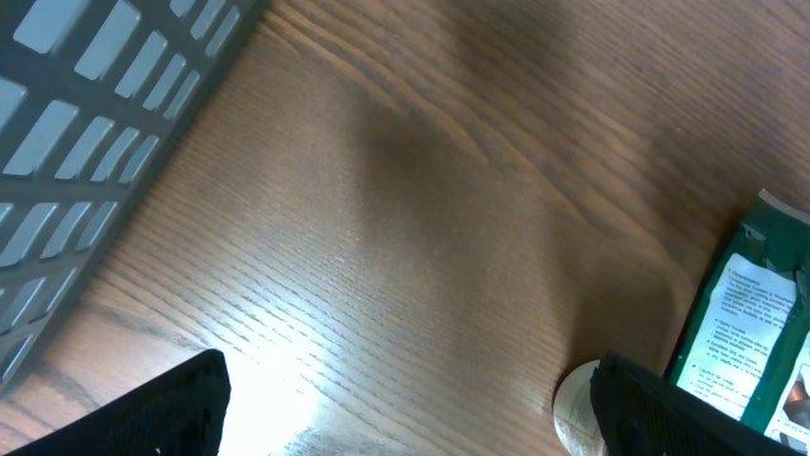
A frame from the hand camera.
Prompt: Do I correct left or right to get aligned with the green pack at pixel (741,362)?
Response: Right

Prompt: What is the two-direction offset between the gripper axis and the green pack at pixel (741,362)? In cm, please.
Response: 22 centimeters to the right; 12 centimeters down

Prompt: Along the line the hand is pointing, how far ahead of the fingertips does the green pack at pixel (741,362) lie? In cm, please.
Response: 13 centimeters

